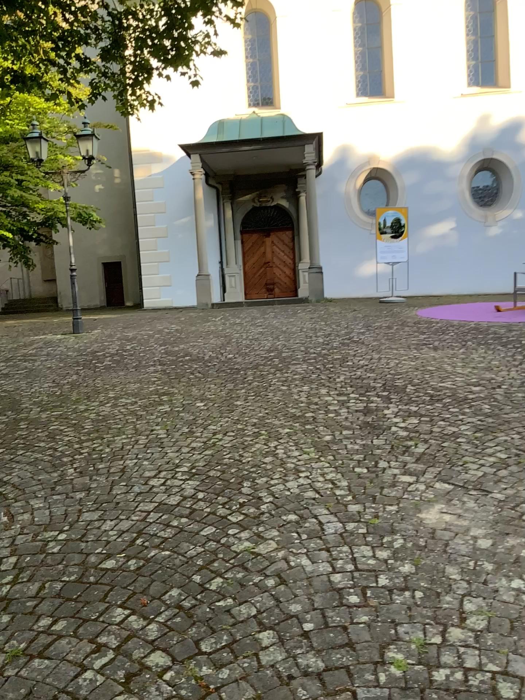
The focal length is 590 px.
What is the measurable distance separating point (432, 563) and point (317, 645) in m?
0.67

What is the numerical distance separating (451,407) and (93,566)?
2886 mm

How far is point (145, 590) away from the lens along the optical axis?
2.23m

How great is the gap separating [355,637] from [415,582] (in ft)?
1.31

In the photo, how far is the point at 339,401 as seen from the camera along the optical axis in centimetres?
473

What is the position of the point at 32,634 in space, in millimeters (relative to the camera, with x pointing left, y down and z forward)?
(790, 1009, 2023)

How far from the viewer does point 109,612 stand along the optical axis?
211cm

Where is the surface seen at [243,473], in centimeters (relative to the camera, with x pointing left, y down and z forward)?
(10, 75, 336)

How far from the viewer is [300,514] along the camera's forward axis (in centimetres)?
279

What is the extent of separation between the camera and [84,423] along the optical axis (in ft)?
15.0

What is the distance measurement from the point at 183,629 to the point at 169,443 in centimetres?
205

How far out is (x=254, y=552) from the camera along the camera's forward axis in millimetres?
2441

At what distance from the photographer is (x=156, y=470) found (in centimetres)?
347

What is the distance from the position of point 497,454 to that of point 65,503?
244cm

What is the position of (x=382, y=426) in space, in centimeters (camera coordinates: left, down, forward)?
(-84, 58, 406)

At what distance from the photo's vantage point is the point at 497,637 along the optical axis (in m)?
1.86

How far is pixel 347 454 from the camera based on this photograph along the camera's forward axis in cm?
359
